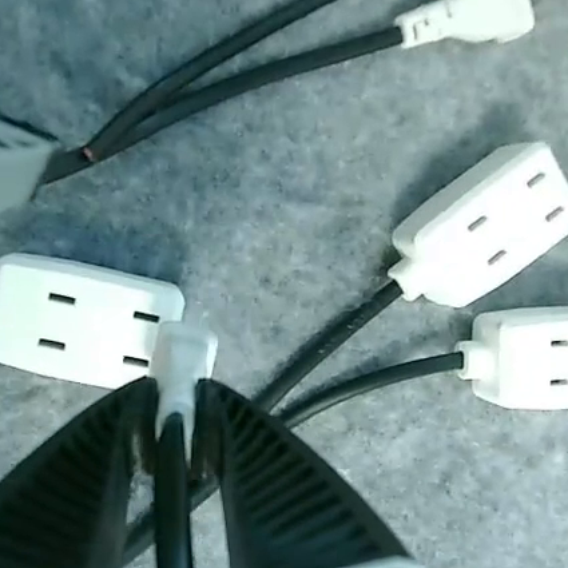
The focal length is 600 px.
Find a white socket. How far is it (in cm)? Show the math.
Location: (488, 222)
Opposite edges: (401, 288), (561, 172)
Span in pixels = sqrt((561 - 401)**2 + (288 - 172)**2) = 198 px
True span ~ 5.9 cm
Depth = focal length * true span / span in pixels = 600 * 5.9 / 198 = 17.9 cm
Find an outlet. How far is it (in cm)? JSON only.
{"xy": [68, 317], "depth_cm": 16.1}
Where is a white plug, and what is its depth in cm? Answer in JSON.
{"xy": [183, 357], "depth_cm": 14.0}
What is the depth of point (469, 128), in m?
0.20
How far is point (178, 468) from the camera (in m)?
0.11
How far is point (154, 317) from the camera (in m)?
0.17
